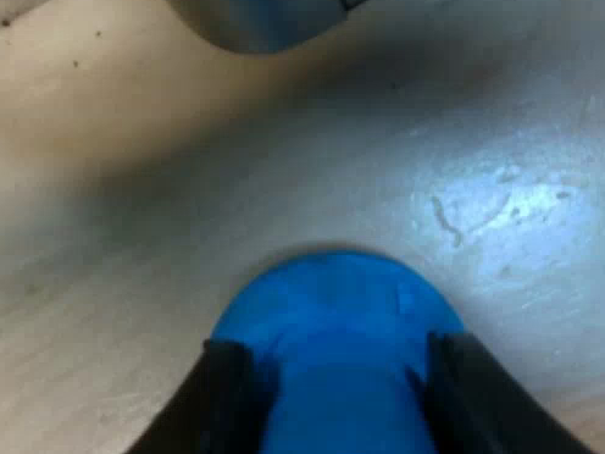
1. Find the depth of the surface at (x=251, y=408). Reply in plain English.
Along the camera's viewing axis, the surface at (x=251, y=408) is 0.109 metres out.
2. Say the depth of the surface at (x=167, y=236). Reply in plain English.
The distance between the lens and the surface at (x=167, y=236) is 0.143 metres.
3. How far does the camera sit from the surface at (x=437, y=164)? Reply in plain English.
The depth of the surface at (x=437, y=164) is 0.140 metres.
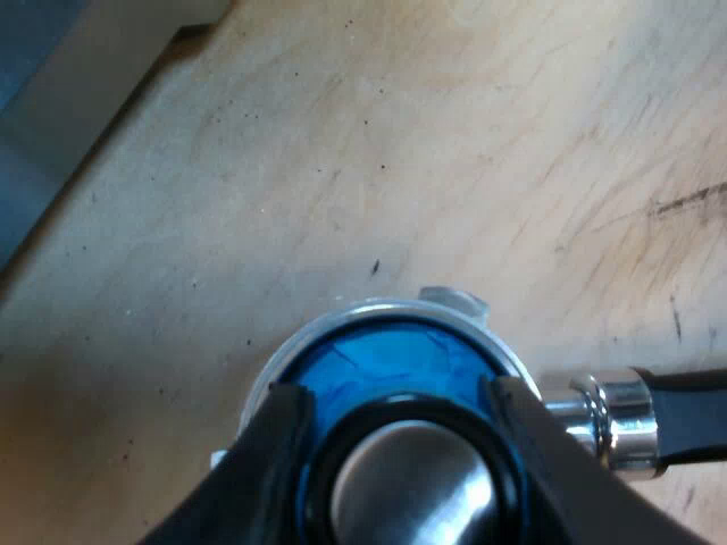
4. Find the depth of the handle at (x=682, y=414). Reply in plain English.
Along the camera's viewing axis, the handle at (x=682, y=414) is 0.139 metres out.
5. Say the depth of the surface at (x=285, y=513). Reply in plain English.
The distance between the lens and the surface at (x=285, y=513) is 0.078 metres.
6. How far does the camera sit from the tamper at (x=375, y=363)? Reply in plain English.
The depth of the tamper at (x=375, y=363) is 0.124 metres.
